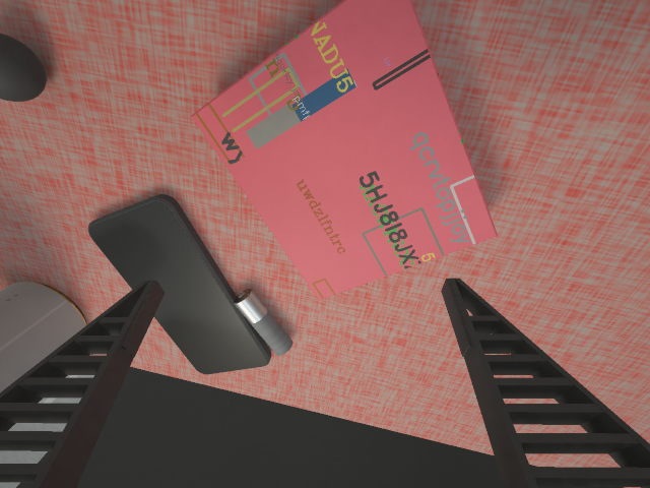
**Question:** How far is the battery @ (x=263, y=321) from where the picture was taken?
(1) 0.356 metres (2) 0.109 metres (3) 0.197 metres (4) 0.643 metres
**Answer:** 3

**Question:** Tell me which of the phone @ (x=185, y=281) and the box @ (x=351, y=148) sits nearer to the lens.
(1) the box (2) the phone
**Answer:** 1

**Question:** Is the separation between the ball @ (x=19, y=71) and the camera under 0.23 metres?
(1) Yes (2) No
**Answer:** 1

